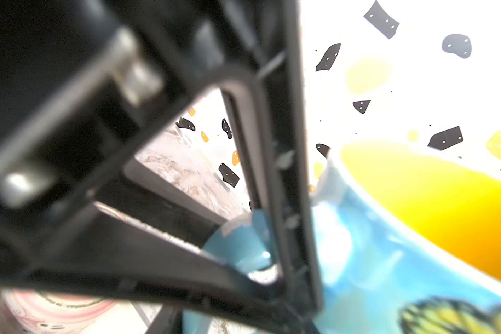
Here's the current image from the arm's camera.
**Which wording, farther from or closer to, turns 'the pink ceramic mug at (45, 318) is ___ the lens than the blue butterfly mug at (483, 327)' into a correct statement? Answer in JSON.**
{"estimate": "farther from"}

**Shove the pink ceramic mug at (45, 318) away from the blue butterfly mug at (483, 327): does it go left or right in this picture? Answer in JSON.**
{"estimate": "left"}

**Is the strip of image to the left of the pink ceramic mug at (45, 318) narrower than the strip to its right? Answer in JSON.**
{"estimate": "yes"}

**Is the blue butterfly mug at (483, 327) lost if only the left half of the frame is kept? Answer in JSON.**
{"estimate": "yes"}

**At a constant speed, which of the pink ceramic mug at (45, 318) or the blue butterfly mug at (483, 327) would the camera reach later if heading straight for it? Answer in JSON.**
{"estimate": "the pink ceramic mug"}

